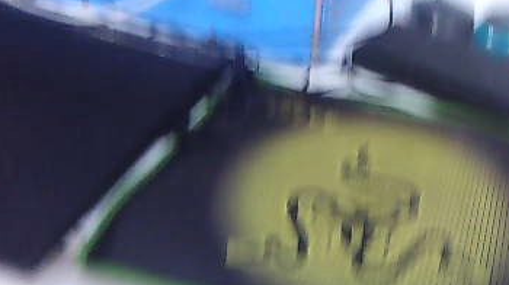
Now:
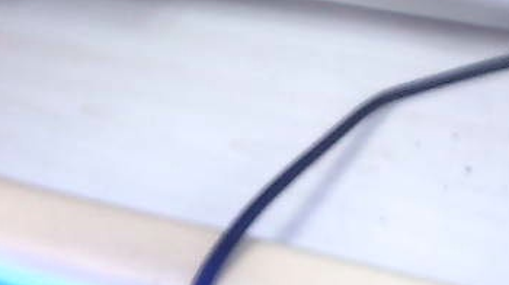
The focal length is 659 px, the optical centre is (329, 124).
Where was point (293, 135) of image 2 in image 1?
out of view
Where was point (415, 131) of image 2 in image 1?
out of view
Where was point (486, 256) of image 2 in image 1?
out of view
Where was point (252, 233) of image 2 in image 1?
out of view
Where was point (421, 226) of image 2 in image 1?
out of view
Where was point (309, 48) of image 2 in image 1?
out of view
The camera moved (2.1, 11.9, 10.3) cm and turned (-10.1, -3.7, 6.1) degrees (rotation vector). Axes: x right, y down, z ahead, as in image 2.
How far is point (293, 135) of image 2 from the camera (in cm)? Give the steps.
Match in image 1: out of view, so can't triangulate
Estimated depth ≈ 28.5 cm
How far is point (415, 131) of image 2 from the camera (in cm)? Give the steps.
Match in image 1: out of view, so can't triangulate
Estimated depth ≈ 28.3 cm
